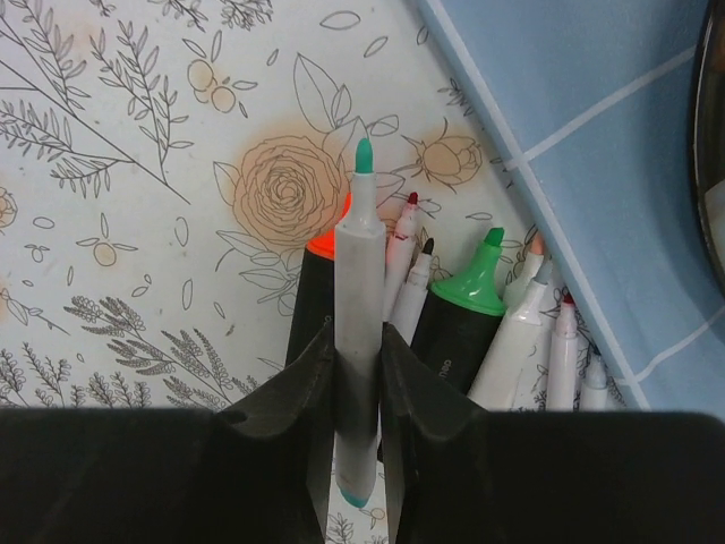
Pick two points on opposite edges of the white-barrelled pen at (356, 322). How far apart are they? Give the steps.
Actual span ≈ 1.2 cm
Edge pixels: (334, 322), (382, 323)
Span in the image = √((382 − 334)² + (323 − 322)²) = 48 px
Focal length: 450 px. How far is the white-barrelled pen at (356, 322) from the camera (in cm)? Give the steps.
Distance = focal length × actual span / span in the image = 450 × 1.2 / 48 = 11.2 cm
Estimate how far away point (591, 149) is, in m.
0.133
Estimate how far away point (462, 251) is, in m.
0.156
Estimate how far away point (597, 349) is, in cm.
15.8
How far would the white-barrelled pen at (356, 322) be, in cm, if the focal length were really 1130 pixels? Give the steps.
Distance = focal length × actual span / span in the image = 1130 × 1.2 / 48 = 28.2 cm
